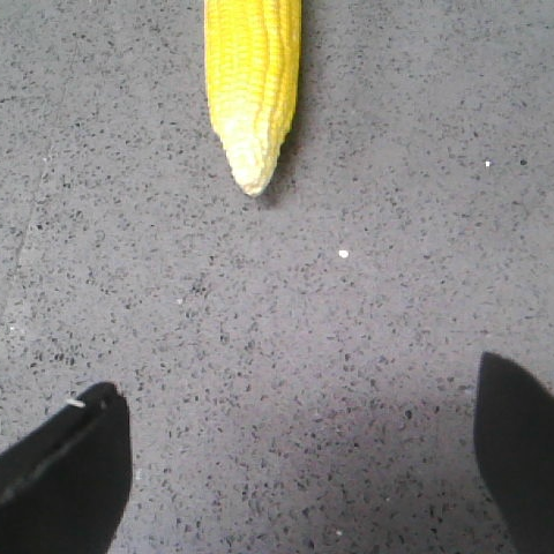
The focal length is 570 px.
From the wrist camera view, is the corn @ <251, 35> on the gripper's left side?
yes
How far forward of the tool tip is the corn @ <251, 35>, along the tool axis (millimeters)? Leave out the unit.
186
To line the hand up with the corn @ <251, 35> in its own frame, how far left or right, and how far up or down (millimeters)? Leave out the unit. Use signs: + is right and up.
-25, 77
